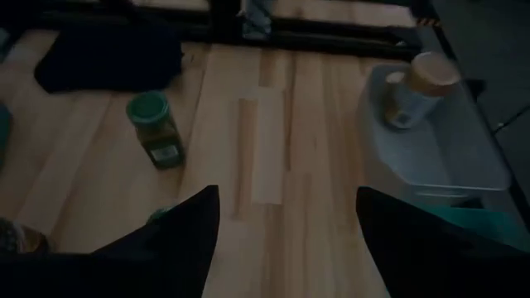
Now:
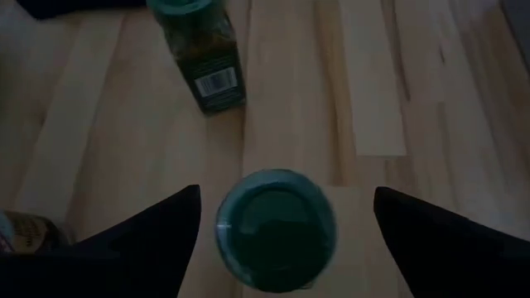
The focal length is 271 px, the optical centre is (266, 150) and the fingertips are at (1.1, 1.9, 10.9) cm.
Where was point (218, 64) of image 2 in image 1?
[165, 143]
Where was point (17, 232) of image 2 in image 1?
[27, 237]
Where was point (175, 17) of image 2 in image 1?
[141, 123]
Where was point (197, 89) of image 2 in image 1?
[152, 156]
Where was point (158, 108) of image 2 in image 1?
[126, 163]
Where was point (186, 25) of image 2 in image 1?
[147, 127]
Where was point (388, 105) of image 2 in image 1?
[276, 172]
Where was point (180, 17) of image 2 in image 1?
[144, 123]
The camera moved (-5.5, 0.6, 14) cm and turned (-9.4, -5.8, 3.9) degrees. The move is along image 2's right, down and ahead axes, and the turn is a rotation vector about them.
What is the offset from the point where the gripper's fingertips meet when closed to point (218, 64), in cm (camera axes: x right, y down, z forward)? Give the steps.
In image 1: (165, 143)
Lens distortion: small
With the camera's turn undone = (165, 143) rotated by (9.4, 5.8, -3.9) degrees = (192, 105)
Shift in y = 105 − 64 = 41 px
Pixels from centre = 105 − 150 = -45 px
Depth = (focal length × move down − pixels from centre × move ahead) / shift = (271 × 0.6 − (-45) × 14) / 41 = (162.6 − (-630)) / 41 = 792.6 / 41 = 19.3 cm
Right of the camera = (x − centre x) × depth / focal length = (218 − 266) × 19.3 / 271 = -3.4 cm
Down from the camera = (y − centre y) × depth / focal length = (64 − 150) × 19.3 / 271 = -6.1 cm
Offset = (right, down, depth) − fingertips = (-3.4, -6.1, 19.3) − (1.1, 1.9, 10.9) = (-4.5, -8.0, 8.4) cm
If I closed now, would that point be between the fingertips? no
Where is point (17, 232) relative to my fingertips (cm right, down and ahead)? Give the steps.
In image 1: (27, 237)
Lens distortion: small
With the camera's turn undone = (27, 237) rotated by (9.4, 5.8, -3.9) degrees = (84, 199)
Shift in x = 84 − 17 = 67 px
Pixels from centre = 84 − 266 = -182 px
Depth = (focal length × move right − pixels from centre × move ahead) / shift = (271 × (-5.5) − (-182) × 14) / 67 = (-1490.5 − (-2548)) / 67 = 1057.5 / 67 = 15.8 cm
Right of the camera ≈ -14.7 cm
Down from the camera ≈ 4.8 cm
Offset = (right, down, depth) − fingertips = (-14.7, 4.8, 15.8) − (1.1, 1.9, 10.9) = (-15.8, 2.9, 4.9) cm
If I closed now, would that point be between the fingertips? no
